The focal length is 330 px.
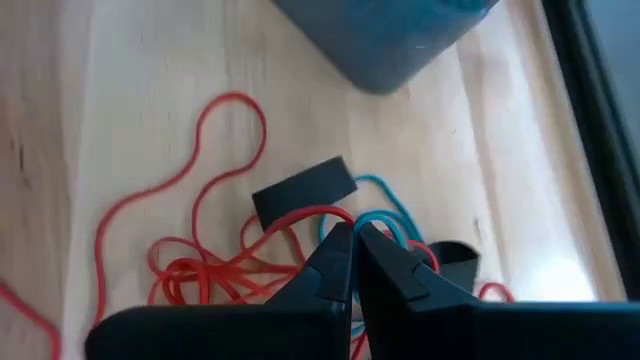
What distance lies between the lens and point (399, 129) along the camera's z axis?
0.651 feet

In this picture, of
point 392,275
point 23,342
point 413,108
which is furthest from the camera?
point 413,108

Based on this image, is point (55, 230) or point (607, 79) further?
point (607, 79)

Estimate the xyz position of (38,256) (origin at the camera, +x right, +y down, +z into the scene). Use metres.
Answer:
(-0.120, 0.031, 0.134)

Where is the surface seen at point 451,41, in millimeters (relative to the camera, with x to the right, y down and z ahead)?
(57, -64, 148)

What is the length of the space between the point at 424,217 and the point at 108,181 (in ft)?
0.536

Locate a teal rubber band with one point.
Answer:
[402,215]

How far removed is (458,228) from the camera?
0.632 feet

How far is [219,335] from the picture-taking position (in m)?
0.035

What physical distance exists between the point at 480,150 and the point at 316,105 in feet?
0.367

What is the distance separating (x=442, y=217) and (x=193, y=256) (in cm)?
13.7

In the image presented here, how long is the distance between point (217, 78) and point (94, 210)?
8.7cm

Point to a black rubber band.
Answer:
(303, 191)

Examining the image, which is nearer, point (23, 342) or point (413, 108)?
point (23, 342)

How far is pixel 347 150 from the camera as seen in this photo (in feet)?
0.607

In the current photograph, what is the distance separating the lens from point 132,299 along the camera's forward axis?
0.139 metres

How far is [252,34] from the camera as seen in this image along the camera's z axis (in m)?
0.187

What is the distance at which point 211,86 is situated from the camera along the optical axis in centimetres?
17.2

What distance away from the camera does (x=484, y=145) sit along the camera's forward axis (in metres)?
0.213
